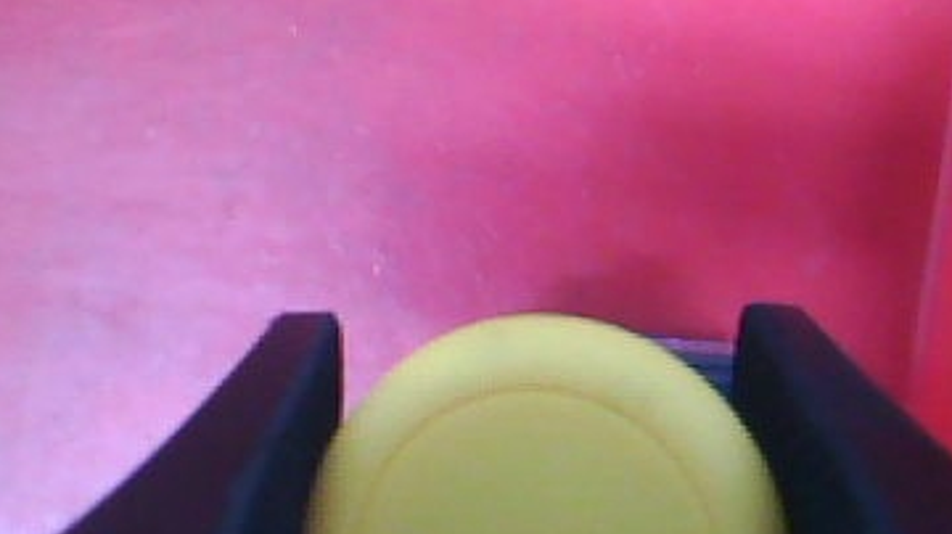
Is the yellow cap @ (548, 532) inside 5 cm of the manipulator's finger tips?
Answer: Yes.
